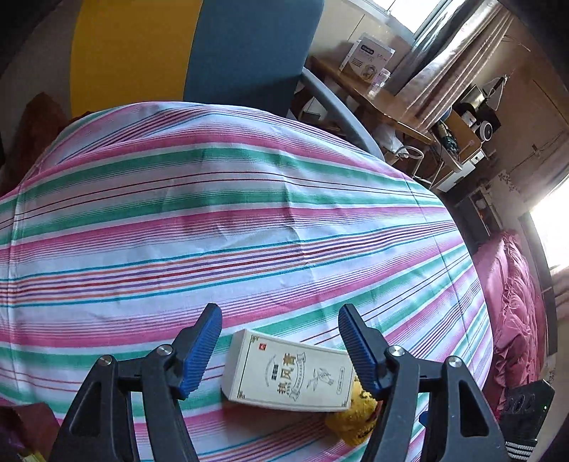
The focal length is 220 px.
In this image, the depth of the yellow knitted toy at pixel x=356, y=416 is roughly 135 mm.
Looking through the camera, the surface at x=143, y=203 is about 176 mm away.
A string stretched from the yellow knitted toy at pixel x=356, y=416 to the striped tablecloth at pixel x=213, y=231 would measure 213 mm.
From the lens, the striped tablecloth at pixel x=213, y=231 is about 203 mm away.
